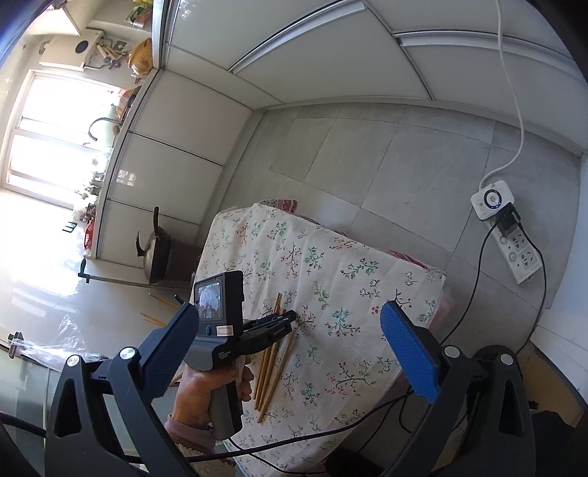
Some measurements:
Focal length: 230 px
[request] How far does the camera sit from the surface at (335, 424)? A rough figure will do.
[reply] 24 cm
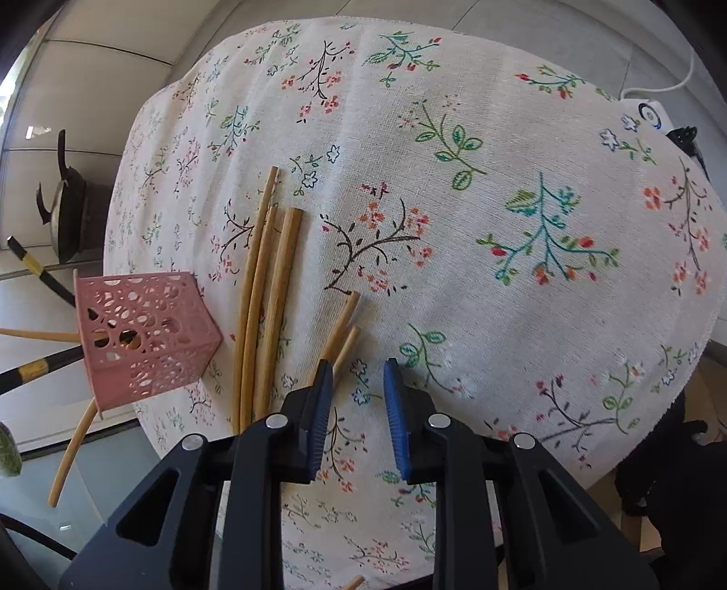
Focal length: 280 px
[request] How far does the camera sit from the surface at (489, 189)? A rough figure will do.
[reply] 9 cm
